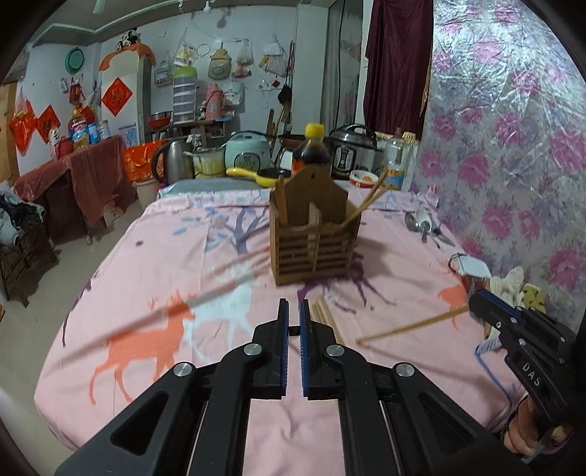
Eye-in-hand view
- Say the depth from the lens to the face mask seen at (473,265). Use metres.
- ~0.461 metres
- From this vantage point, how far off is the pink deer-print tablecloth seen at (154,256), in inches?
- ~17.1 inches
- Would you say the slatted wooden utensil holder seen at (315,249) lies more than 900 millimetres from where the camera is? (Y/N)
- N
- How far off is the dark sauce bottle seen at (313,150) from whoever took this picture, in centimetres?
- ~36.9 centimetres
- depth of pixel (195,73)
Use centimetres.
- ~149.6 centimetres
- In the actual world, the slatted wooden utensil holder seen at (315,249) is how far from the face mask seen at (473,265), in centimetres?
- ~45.1 centimetres
